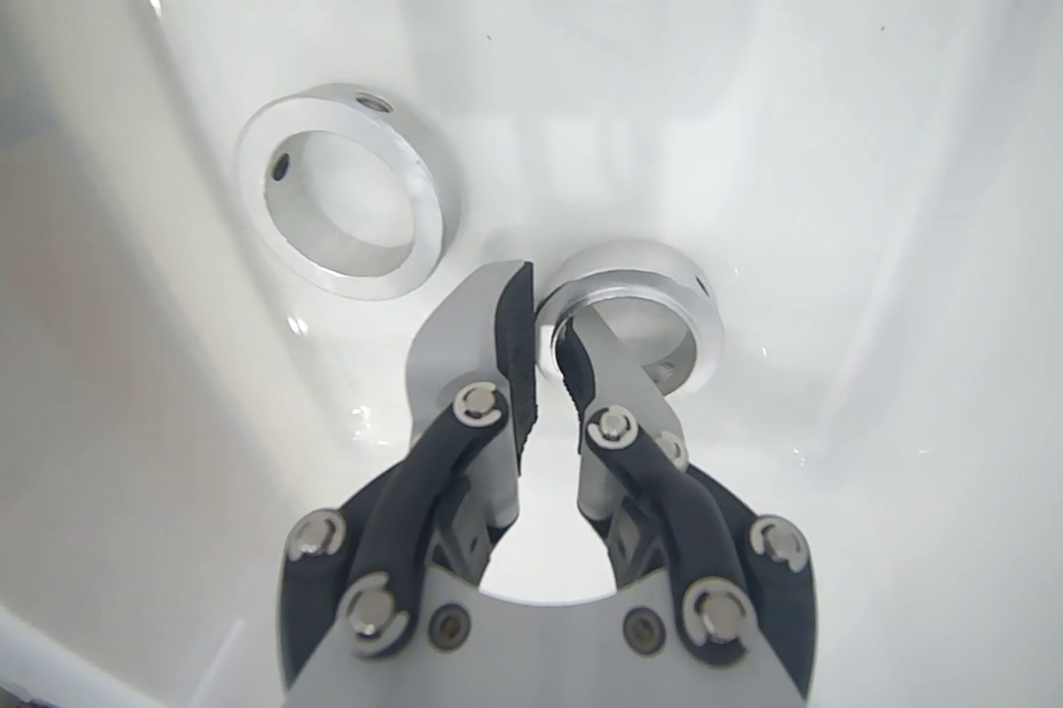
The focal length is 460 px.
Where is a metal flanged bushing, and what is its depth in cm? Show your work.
Position in the image: (632, 272)
Opposite edges: (539, 305), (721, 323)
Size in pixels = √((721 - 539)² + (323 - 305)²) = 183 px
Physical size ≈ 4.5 cm
Distance = focal length × physical size / size in pixels = 460 × 4.5 / 183 = 11.3 cm
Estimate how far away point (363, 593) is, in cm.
6.0
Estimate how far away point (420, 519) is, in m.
0.071
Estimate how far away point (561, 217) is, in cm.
11.4
